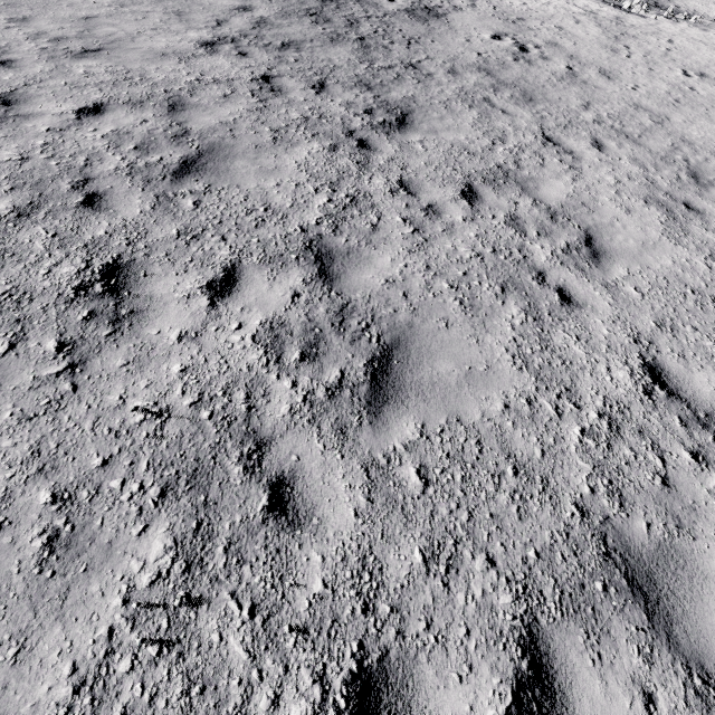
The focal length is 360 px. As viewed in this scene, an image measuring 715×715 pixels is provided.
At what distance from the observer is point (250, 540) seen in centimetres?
248

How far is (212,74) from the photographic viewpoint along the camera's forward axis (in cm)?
673

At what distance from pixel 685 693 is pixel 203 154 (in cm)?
724

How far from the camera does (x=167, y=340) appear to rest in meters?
3.29

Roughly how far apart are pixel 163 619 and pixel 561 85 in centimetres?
1323

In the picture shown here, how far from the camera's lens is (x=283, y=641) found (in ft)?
7.22

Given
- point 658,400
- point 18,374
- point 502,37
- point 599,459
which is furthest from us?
point 502,37

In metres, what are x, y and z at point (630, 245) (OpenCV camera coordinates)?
(4.10, -1.69, 5.37)

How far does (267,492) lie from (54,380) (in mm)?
1979

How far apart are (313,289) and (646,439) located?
363 centimetres

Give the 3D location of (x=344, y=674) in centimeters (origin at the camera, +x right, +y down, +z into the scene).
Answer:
(-8, 191, 216)

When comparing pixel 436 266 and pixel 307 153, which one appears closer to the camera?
pixel 436 266

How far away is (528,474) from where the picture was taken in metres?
3.07

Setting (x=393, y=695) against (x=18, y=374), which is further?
(x=18, y=374)

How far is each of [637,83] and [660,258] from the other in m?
8.82

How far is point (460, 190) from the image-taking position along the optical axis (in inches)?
223

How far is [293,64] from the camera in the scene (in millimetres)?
7715

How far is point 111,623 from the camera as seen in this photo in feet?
7.00

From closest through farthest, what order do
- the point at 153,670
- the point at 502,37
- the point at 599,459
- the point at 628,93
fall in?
the point at 153,670
the point at 599,459
the point at 628,93
the point at 502,37

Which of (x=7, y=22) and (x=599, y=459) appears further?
(x=7, y=22)

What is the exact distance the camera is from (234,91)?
645 cm

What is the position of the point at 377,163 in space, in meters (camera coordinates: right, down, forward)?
(0.31, -3.11, 5.74)

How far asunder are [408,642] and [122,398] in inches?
109
